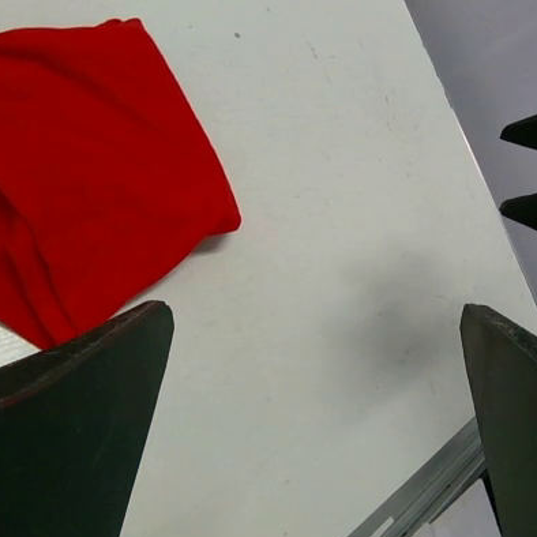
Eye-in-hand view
The lateral offset of the cloth @ column 66, row 176 from the gripper fingertips is 168 millimetres left.
In the pointing direction, the distance still to close between the jaws and the cloth @ column 66, row 176 is 174 millimetres.
